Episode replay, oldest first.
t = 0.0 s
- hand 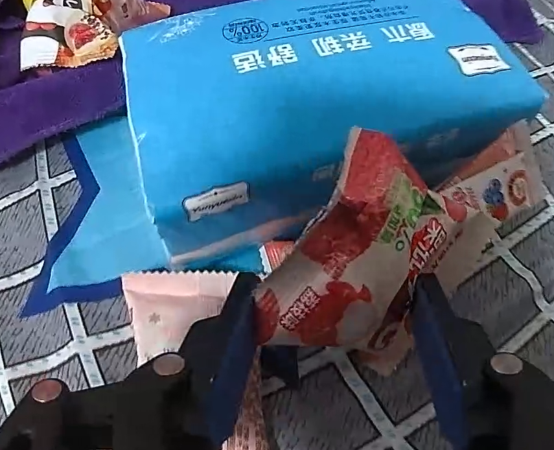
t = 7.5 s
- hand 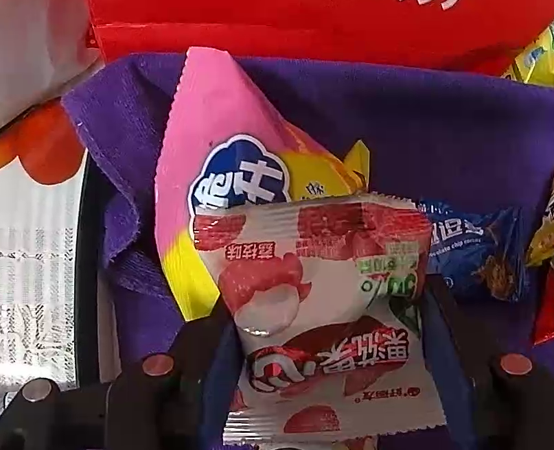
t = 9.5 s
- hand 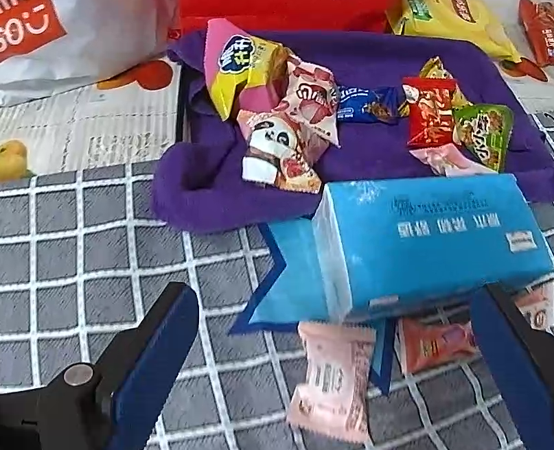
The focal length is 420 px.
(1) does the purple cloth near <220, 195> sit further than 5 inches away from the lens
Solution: yes
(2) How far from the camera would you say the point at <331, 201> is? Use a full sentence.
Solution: Relative to the camera, the point at <331, 201> sits at a depth of 10.6 inches.
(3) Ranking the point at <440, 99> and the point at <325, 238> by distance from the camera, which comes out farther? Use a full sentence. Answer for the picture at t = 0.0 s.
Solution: In terms of distance to the camera, between the point at <440, 99> and the point at <325, 238> the larger belongs to the point at <440, 99>.
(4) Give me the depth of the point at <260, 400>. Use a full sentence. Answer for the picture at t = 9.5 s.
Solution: From the lens, the point at <260, 400> is about 9.9 inches away.
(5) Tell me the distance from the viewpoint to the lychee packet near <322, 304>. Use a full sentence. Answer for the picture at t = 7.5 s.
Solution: From the lens, the lychee packet near <322, 304> is about 3.8 inches away.
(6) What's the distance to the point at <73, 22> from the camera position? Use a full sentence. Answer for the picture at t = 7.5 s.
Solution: The point at <73, 22> appears at a camera distance of 7.1 inches.
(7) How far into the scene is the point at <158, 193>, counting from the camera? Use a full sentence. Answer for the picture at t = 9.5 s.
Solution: The camera sees the point at <158, 193> at a depth of 11.9 inches.
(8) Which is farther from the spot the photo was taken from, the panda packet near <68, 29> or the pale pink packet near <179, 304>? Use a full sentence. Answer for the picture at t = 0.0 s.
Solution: From the camera's viewpoint, the farther of the panda packet near <68, 29> and the pale pink packet near <179, 304> is the panda packet.
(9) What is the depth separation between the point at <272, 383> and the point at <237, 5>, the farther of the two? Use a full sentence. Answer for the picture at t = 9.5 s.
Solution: From the camera, the point at <237, 5> is more distant than the point at <272, 383> by 4.7 inches.
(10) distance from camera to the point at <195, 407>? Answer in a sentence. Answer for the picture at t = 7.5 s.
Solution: The distance from the camera to the point at <195, 407> comes out to 2.8 inches.
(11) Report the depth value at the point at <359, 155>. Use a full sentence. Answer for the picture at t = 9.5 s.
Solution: Looking through the camera, the point at <359, 155> is about 14.0 inches away.
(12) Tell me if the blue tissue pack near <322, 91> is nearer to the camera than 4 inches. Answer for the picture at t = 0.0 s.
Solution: no
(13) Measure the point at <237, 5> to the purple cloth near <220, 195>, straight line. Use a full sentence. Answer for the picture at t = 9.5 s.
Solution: The straight-line distance between the point at <237, 5> and the purple cloth near <220, 195> is 8.4 inches.
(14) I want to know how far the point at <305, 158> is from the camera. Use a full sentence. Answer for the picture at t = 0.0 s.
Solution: Looking through the camera, the point at <305, 158> is about 4.7 inches away.
